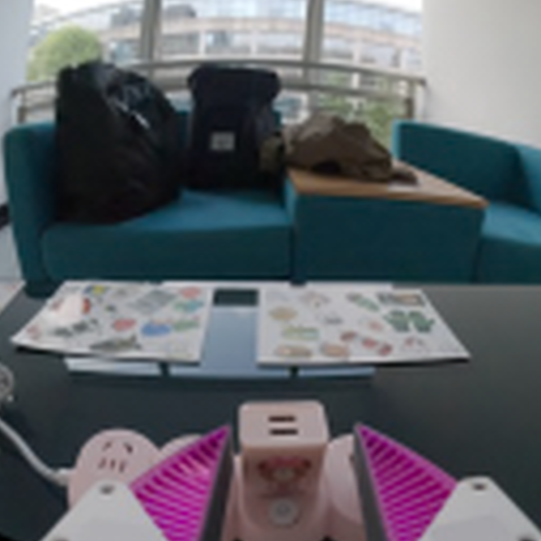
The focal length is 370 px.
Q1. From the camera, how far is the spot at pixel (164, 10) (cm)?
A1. 239.4 centimetres

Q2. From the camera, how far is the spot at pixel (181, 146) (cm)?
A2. 105.7 centimetres

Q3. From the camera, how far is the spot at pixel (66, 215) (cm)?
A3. 82.7 centimetres

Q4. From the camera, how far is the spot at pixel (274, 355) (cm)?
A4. 33.9 centimetres

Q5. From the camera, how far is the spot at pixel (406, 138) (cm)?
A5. 135.3 centimetres

